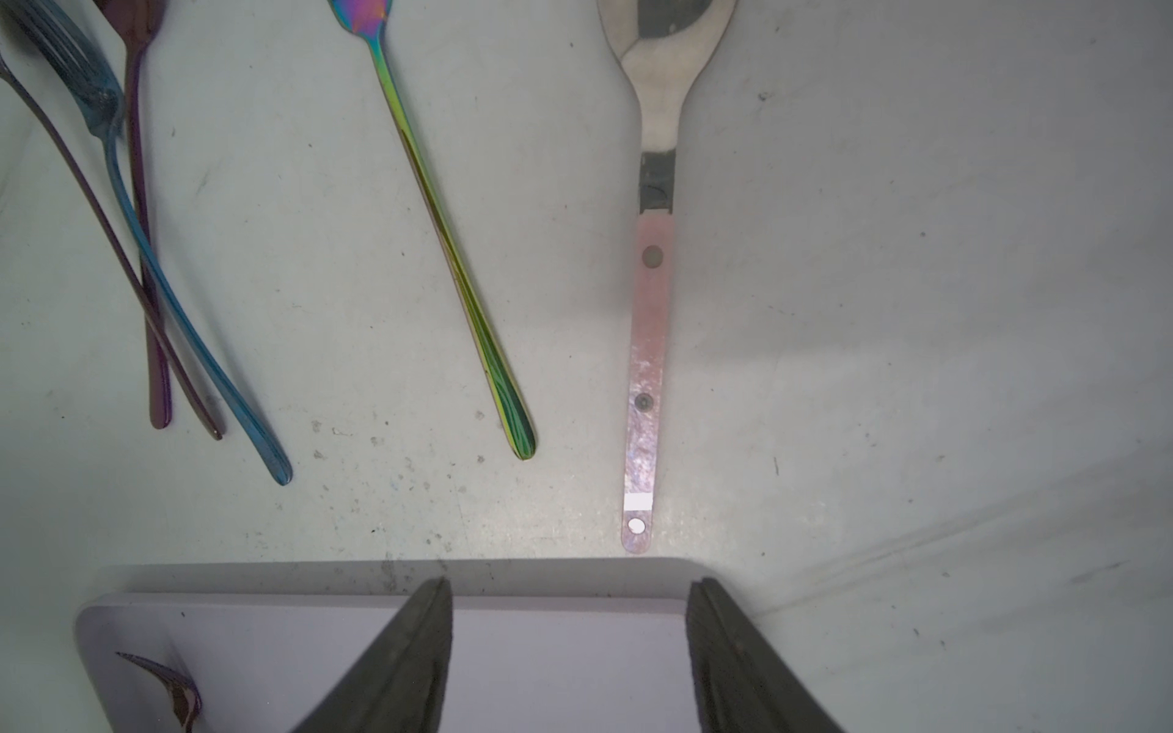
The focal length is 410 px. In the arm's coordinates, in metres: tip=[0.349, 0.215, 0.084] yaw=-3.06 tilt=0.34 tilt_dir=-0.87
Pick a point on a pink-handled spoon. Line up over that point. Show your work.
Pink-handled spoon: pixel (647, 380)
Where the gripper would land: (613, 471)
Offset right in the image ≈ 0.012 m
Offset up in the image ≈ 0.035 m
Image right, in the arm's axes = (cos(yaw), sin(yaw)) = (cos(-3.06), sin(-3.06)) = (-0.997, -0.082)
Image up, in the arm's axes = (-sin(yaw), cos(yaw)) = (0.082, -0.997)
Move = offset right * image right + offset up * image up = 0.012 * (-0.997, -0.082) + 0.035 * (0.082, -0.997) = (-0.009, -0.036) m
New position = tip + move = (0.349, 0.215) + (-0.009, -0.036) = (0.340, 0.179) m
Distance to move = sqrt((-0.009)^2 + (-0.036)^2) = 0.037 m
Lined up already (within 0.02 m)? 0.037 >= 0.02, so no
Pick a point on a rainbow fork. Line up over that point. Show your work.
Rainbow fork: pixel (456, 266)
Where the gripper would land: (613, 471)
Offset right in the image ≈ -0.061 m
Offset up in the image ≈ 0.073 m
Image right, in the arm's axes = (cos(yaw), sin(yaw)) = (cos(-3.06), sin(-3.06)) = (-0.997, -0.082)
Image up, in the arm's axes = (-sin(yaw), cos(yaw)) = (0.082, -0.997)
Move = offset right * image right + offset up * image up = -0.061 * (-0.997, -0.082) + 0.073 * (0.082, -0.997) = (0.067, -0.068) m
New position = tip + move = (0.349, 0.215) + (0.067, -0.068) = (0.416, 0.147) m
Distance to move = sqrt(0.067^2 + (-0.068)^2) = 0.095 m
Lined up already (within 0.02 m)? 0.095 >= 0.02, so no
